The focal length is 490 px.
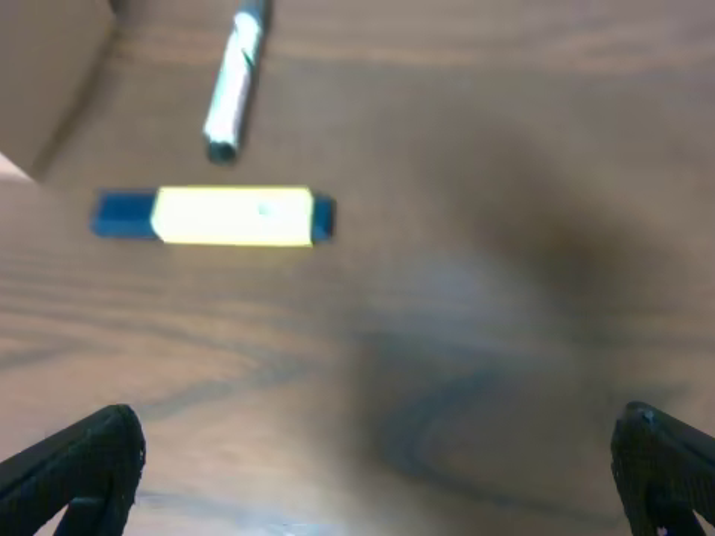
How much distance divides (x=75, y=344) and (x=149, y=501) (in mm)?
82

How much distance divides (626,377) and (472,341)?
0.216ft

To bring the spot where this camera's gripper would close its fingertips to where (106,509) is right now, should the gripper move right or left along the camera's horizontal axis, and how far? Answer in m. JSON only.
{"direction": "left", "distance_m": 0.046}

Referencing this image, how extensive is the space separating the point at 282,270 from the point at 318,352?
1.77 inches

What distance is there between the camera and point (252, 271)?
237 mm

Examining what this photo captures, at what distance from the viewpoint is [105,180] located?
26.8cm

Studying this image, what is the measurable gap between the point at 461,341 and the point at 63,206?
0.722 feet

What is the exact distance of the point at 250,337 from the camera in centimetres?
22.3

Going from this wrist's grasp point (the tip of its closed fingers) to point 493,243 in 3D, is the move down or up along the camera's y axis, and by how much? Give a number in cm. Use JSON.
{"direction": "up", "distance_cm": 4.6}

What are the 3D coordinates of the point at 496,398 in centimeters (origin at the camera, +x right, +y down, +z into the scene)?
(5.9, 5.5, 20.2)

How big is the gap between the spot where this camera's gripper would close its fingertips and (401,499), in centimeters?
11.1

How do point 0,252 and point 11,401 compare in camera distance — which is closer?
point 11,401

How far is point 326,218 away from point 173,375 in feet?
0.328

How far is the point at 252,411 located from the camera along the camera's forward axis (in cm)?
20.9

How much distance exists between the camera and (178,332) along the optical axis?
0.745ft

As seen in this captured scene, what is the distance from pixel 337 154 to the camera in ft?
0.861

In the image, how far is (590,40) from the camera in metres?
0.283

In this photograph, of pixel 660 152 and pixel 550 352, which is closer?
pixel 550 352

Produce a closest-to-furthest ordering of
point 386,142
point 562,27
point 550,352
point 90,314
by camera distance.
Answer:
1. point 550,352
2. point 90,314
3. point 386,142
4. point 562,27

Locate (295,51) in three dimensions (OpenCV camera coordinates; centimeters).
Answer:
(-3.8, -13.4, 29.8)

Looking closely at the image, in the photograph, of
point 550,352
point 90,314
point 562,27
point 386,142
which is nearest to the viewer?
point 550,352

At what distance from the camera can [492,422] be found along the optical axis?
0.198 meters

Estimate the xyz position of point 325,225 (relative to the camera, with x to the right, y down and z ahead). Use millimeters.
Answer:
(-15, -20, 233)

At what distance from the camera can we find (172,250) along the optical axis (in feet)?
0.806

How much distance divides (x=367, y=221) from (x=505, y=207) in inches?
2.75

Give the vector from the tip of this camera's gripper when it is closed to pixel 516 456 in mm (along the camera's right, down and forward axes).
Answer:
(61, 41, 97)

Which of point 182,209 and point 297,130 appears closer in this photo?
point 182,209
